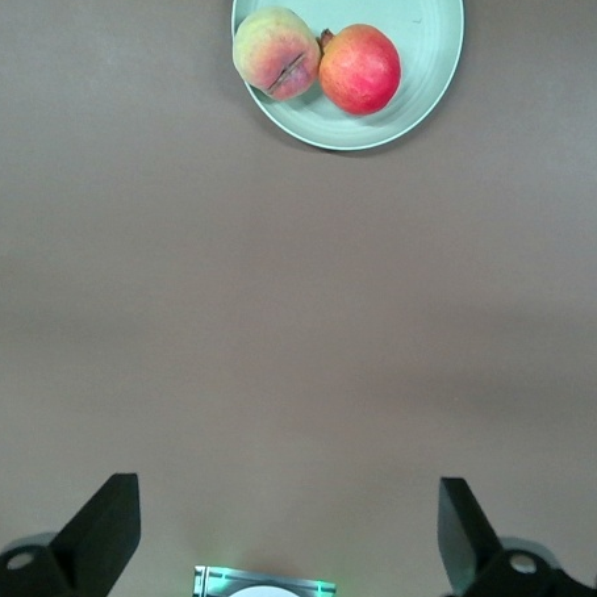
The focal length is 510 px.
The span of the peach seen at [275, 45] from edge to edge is 3 in.
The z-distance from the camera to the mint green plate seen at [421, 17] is 20 in.
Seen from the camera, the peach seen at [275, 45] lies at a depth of 18 in.
